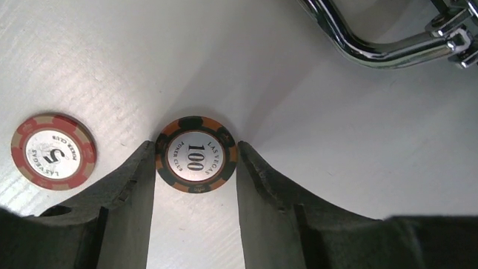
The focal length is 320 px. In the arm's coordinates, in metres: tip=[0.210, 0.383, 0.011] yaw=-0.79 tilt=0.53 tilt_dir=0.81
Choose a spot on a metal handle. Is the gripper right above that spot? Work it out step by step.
Metal handle: pixel (425, 47)
Spot straight below the gripper: (197, 147)
Gap right in the picture ≈ 0.081 m
Gap up in the picture ≈ 0.051 m
Picture right, in the arm's axes = (cos(yaw), sin(yaw)) = (cos(-0.79), sin(-0.79)) = (0.704, -0.710)
Picture up, in the arm's axes = (-sin(yaw), cos(yaw)) = (0.710, 0.704)
Move = gap right × picture right + gap up × picture up = 0.081 × (0.704, -0.710) + 0.051 × (0.710, 0.704) = (0.093, -0.022) m
New position = tip + move = (0.210, 0.383) + (0.093, -0.022) = (0.303, 0.361) m
Length of the move = √(0.093² + (-0.022)²) = 0.096 m
Lined up (within 0.02 m)? 0.096 ≥ 0.02, so no
